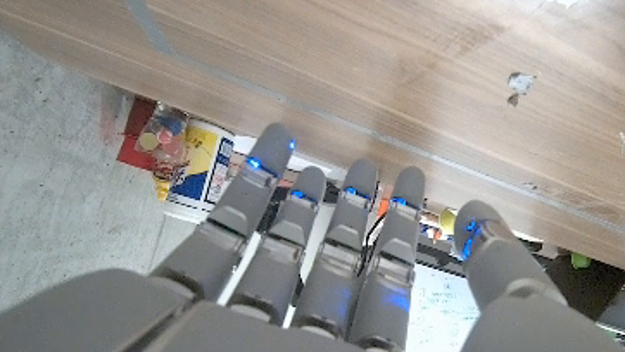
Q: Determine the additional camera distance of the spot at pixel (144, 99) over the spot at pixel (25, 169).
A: about 27.6 cm
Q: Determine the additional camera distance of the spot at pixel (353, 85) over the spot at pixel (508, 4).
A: about 15.7 cm
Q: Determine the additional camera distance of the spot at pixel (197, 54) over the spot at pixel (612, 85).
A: about 20.9 cm
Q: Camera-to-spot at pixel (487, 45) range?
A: about 21.6 cm
